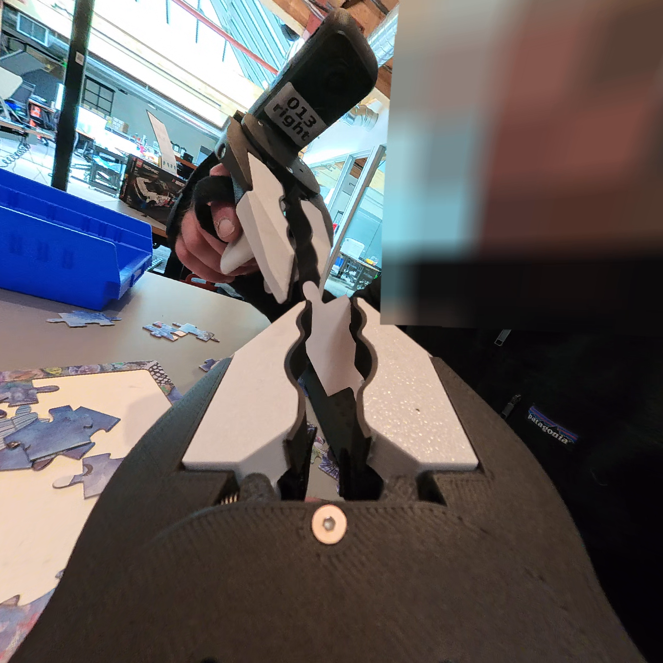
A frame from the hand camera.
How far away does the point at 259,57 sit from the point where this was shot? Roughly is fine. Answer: 449 cm
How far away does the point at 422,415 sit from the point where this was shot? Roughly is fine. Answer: 7 cm
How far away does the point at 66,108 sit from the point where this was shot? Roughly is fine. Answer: 102 cm
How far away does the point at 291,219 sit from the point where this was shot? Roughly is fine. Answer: 19 cm
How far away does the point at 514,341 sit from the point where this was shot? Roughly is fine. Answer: 30 cm
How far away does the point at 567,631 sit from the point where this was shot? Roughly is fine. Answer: 4 cm
